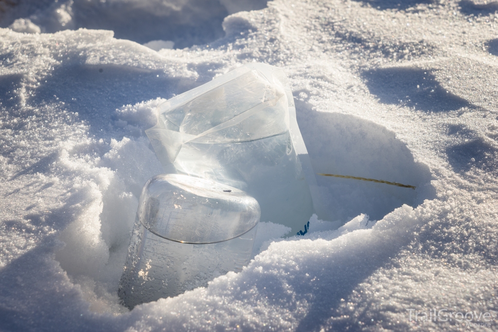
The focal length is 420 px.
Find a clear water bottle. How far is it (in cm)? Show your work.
Position in the image: (186, 236)
Edge pixels: (118, 290), (243, 192)
Apparent size = √((243 − 118)² + (290 − 192)²) = 159 px
Actual size ≈ 11.5 cm
Distance from the camera = focal length × actual size ÷ apparent size = 420 × 11.5 ÷ 159 = 30.4 cm
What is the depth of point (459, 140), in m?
0.370
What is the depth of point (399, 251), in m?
0.295
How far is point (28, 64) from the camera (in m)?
0.451
